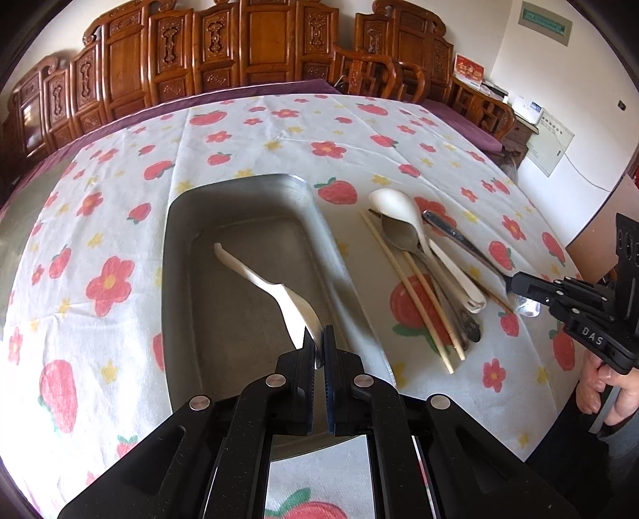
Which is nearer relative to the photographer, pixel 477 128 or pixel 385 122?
pixel 385 122

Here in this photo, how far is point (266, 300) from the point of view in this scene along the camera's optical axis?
0.199m

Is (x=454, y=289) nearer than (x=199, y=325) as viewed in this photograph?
No

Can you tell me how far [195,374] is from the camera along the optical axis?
15.2 cm

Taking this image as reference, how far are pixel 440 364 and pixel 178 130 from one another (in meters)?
0.546

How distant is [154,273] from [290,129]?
32.3cm

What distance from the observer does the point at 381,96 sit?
26.86 inches

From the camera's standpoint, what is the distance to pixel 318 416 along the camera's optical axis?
0.504ft

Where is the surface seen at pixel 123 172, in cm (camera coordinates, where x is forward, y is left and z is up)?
(28.3, 32.1, 16.3)

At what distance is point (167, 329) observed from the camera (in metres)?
0.126

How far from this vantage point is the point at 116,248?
207 millimetres

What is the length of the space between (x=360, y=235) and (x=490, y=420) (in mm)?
230

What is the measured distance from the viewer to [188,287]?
0.192 metres

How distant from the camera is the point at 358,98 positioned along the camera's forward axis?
0.543 meters

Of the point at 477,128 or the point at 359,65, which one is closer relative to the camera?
the point at 359,65

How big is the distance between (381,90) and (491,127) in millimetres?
795

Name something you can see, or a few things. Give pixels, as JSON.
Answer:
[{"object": "white spoon", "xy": [256, 276]}]

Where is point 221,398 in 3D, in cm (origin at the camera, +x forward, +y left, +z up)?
(15.0, 7.0, -9.1)
